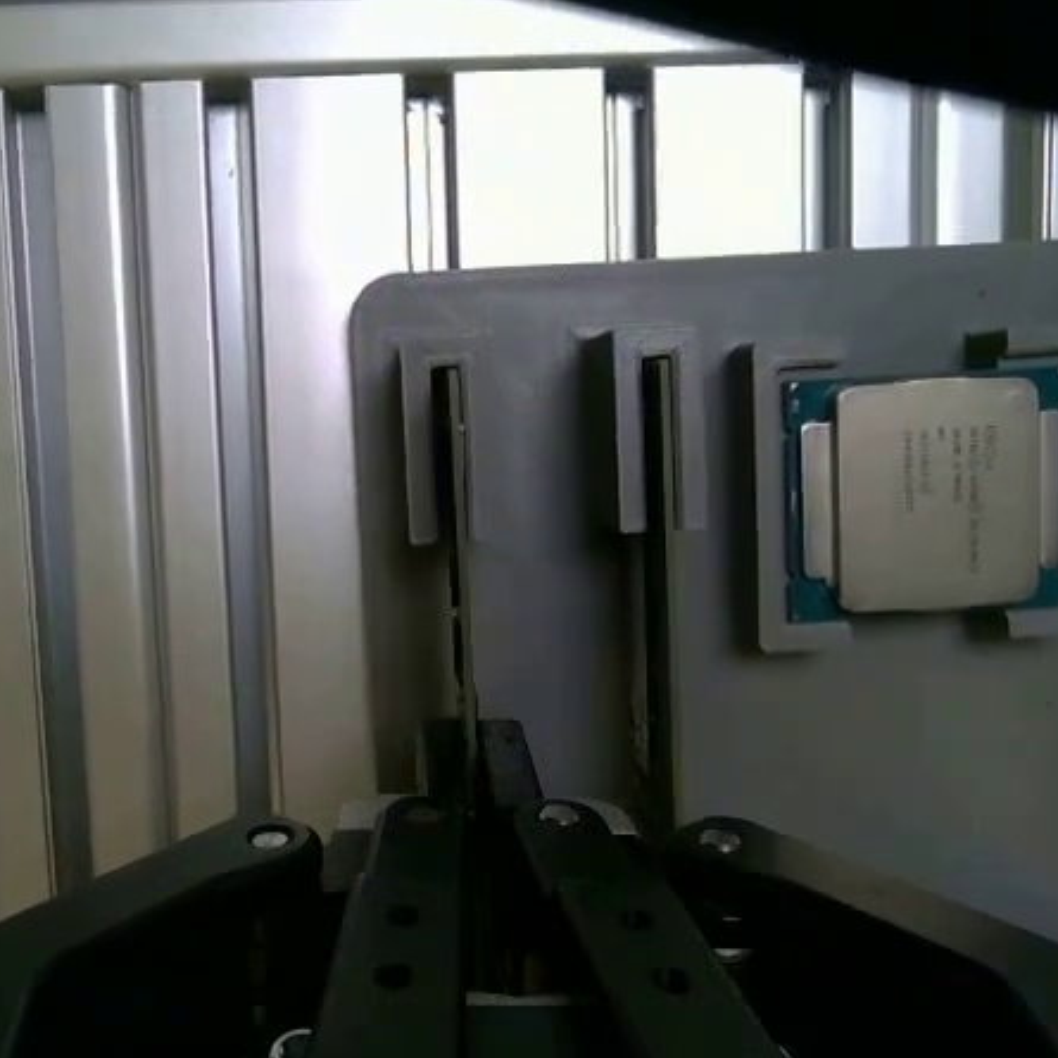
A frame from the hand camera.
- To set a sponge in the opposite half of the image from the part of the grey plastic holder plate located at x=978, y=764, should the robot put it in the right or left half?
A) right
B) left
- B
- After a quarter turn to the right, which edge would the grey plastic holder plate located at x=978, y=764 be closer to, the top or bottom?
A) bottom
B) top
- A
